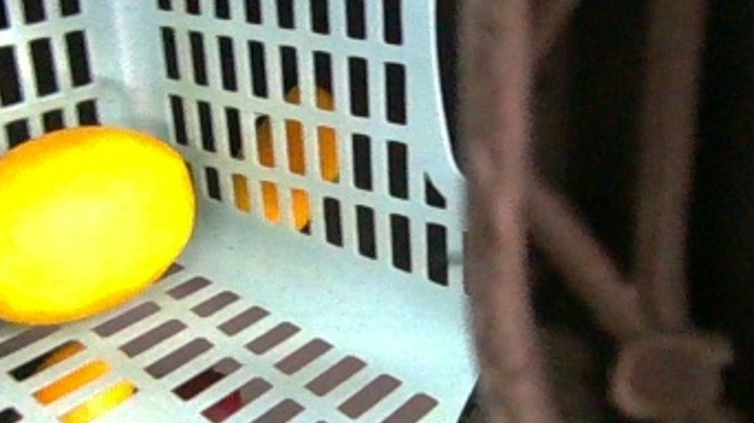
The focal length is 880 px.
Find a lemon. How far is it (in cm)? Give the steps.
Position in the image: (71, 225)
Edge pixels: (25, 141), (109, 309)
Size in pixels = √((109 - 25)² + (309 - 141)²) = 188 px
Actual size ≈ 6.3 cm
Depth = focal length × actual size / size in pixels = 880 × 6.3 / 188 = 29.5 cm
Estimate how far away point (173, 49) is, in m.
0.331
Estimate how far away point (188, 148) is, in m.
0.341
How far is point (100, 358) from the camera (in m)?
0.289
